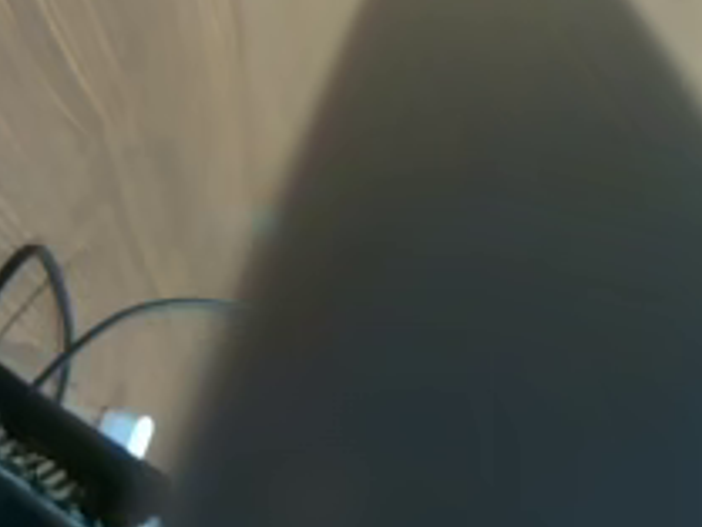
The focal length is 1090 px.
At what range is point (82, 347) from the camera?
1.987 ft

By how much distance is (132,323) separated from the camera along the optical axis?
0.708 metres

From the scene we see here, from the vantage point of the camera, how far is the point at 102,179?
21.40 inches

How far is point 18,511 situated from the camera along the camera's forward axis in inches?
8.77

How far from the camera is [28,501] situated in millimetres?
223

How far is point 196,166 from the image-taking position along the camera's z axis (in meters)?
0.736
